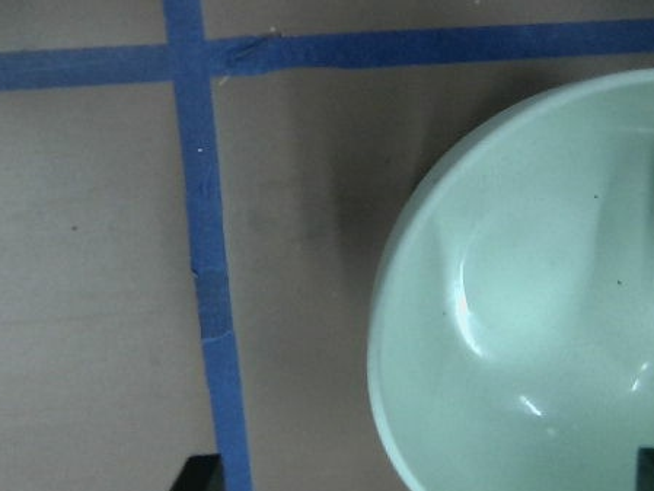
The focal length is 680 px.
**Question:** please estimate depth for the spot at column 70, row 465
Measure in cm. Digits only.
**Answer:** 22.4

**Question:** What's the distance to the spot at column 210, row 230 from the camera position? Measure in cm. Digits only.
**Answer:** 20.3

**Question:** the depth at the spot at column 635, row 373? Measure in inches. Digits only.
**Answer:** 8.6

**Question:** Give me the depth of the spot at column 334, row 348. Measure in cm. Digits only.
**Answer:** 22.1

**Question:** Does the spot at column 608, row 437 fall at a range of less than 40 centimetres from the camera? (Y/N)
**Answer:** Y.

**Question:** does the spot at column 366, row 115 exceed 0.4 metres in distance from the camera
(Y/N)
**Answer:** N.

